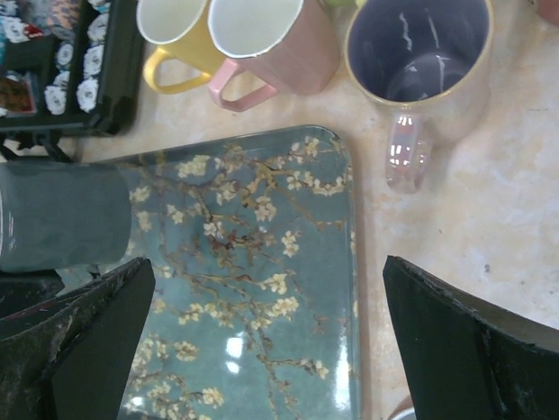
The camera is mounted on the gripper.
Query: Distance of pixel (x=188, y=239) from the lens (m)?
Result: 0.427 metres
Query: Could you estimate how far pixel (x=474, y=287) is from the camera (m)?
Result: 0.307 metres
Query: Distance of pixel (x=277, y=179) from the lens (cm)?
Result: 38.9 centimetres
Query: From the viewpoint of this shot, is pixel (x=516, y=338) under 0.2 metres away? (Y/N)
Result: Y
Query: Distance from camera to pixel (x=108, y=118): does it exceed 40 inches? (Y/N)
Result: N
